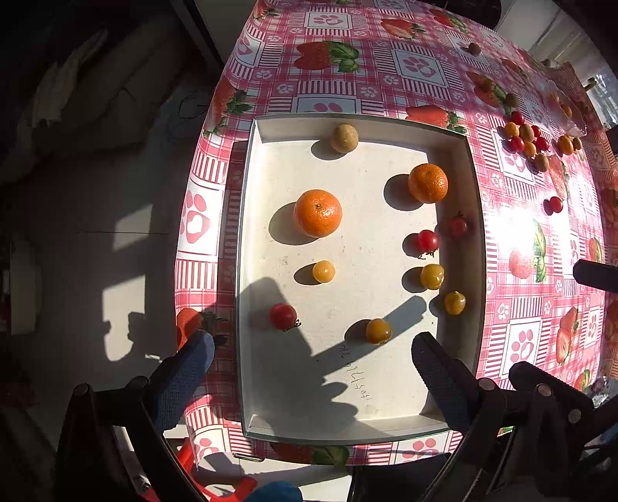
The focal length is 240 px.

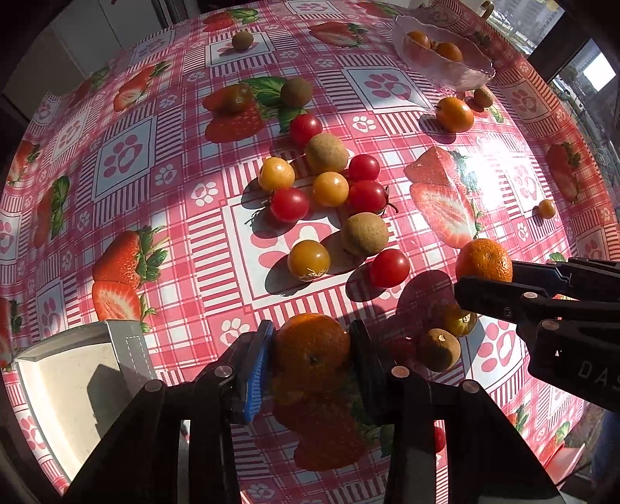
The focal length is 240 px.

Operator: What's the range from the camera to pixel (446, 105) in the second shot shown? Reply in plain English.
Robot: Roughly 0.148 m from the viewpoint.
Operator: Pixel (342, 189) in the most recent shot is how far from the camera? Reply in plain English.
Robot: I'd say 0.136 m.
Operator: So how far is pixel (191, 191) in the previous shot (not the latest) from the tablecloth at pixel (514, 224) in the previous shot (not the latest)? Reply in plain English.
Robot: It's about 0.347 m.
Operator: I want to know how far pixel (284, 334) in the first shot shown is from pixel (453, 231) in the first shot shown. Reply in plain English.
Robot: Around 0.185 m.
